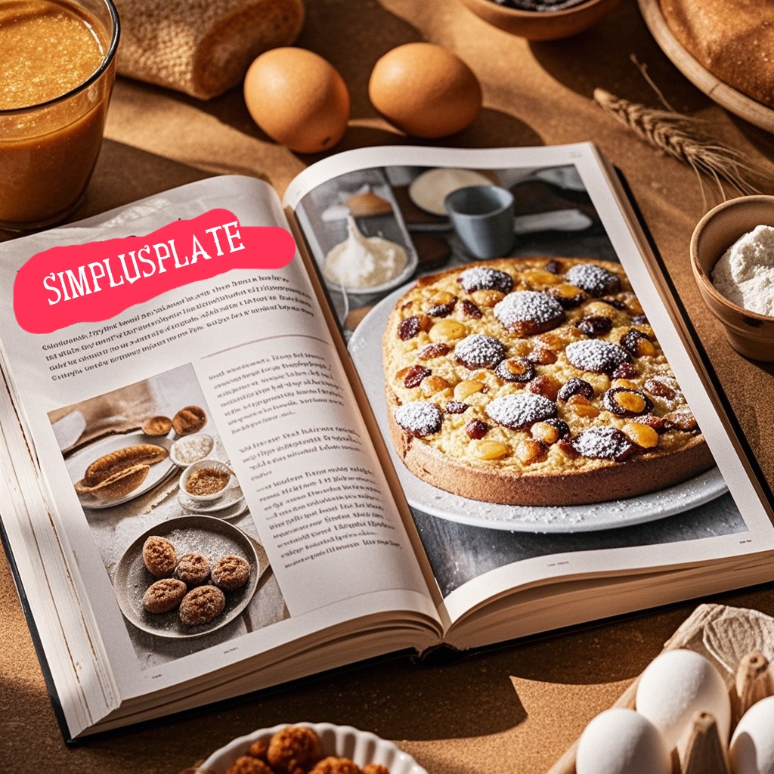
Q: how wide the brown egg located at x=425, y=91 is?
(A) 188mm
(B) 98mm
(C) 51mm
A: (C)
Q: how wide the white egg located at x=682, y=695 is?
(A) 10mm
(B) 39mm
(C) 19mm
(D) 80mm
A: (B)
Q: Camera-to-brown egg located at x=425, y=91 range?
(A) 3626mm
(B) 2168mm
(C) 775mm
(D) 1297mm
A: (C)
